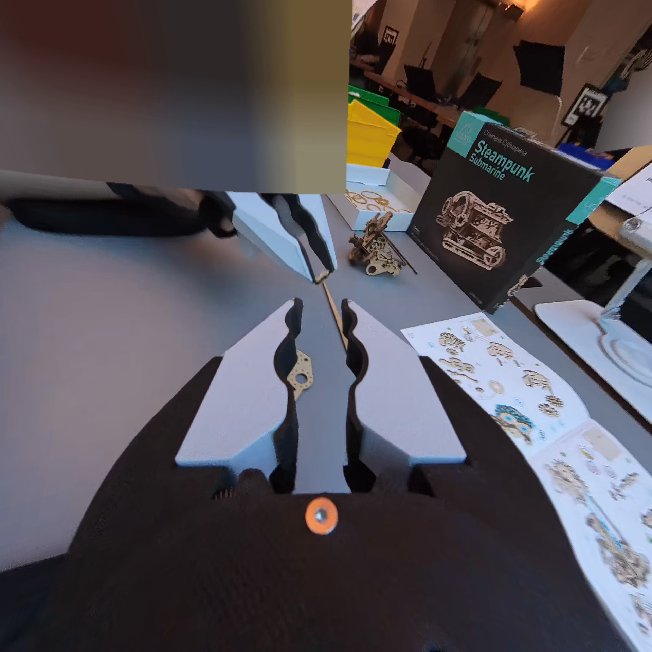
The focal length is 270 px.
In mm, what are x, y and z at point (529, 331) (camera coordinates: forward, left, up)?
(356, -264, -8)

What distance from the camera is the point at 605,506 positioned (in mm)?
215

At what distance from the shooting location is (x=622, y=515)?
8.45 inches

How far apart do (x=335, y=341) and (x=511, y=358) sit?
0.670 ft

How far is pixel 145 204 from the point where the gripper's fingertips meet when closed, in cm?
27.3

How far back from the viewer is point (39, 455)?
0.522ft

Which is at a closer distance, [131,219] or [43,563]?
[43,563]

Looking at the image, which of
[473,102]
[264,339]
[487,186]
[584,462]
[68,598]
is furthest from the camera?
[473,102]

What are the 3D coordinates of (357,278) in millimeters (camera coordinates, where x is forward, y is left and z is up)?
(347, -39, 60)

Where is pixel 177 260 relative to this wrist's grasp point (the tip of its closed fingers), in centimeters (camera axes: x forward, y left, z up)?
(13.9, 15.7, 5.7)

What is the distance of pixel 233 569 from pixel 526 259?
14.60 inches

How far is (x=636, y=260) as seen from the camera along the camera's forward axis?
1.021m

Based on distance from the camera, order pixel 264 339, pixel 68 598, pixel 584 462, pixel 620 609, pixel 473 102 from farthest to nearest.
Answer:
1. pixel 473 102
2. pixel 584 462
3. pixel 620 609
4. pixel 264 339
5. pixel 68 598

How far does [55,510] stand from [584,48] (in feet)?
19.633

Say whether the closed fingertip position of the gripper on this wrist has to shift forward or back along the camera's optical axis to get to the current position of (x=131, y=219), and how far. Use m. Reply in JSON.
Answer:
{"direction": "forward", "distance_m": 0.139}

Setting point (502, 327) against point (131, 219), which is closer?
point (131, 219)

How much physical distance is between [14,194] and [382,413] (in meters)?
0.389

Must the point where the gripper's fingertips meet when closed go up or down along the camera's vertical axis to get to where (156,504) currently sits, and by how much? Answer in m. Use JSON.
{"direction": "down", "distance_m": 0.049}

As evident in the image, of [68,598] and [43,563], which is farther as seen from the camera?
[43,563]

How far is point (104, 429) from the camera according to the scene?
0.575 feet

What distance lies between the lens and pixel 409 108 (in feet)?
7.257

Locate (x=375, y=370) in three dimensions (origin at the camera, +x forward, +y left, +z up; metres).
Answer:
(0.089, -0.016, -0.015)

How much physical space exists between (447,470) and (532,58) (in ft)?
7.673

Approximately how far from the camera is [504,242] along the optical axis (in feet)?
1.060

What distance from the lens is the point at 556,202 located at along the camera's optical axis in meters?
0.272

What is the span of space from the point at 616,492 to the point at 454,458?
0.286 metres

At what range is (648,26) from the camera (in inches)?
117.25
